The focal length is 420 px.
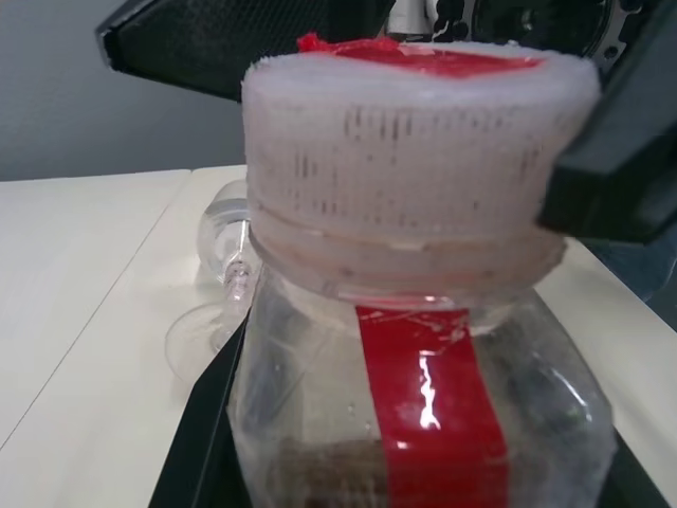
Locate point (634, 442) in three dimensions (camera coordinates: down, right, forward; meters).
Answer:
(0.091, 0.144, 0.203)

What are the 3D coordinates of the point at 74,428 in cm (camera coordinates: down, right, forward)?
(9.4, -14.7, 22.8)

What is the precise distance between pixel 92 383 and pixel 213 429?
0.239m

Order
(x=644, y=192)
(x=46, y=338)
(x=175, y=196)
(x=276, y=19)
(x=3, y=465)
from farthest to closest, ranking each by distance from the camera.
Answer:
(x=175, y=196) > (x=46, y=338) > (x=3, y=465) > (x=276, y=19) > (x=644, y=192)

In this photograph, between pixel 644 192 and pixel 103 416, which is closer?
pixel 644 192

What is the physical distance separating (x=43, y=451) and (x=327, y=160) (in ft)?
0.815

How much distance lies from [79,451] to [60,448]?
1.2 cm

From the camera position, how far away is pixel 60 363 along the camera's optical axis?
0.886ft

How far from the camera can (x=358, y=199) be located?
6.3 cm

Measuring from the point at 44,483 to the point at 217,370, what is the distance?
8.03 inches

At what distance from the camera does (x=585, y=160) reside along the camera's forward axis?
0.047 metres

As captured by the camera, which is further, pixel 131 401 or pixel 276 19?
pixel 131 401

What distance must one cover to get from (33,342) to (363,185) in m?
0.322

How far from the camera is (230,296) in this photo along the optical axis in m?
0.247

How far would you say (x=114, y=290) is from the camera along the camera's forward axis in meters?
0.333

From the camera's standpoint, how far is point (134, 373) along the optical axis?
0.258m

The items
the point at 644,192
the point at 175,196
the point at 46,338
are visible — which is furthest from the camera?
the point at 175,196

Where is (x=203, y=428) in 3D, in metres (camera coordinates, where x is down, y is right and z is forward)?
(0.025, -0.020, 0.062)

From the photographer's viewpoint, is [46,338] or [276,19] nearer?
[276,19]

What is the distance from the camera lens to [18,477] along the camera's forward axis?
0.206 meters

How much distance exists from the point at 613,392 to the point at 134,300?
0.325 metres

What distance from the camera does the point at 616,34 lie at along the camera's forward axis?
109 mm

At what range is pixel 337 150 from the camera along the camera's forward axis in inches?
2.38
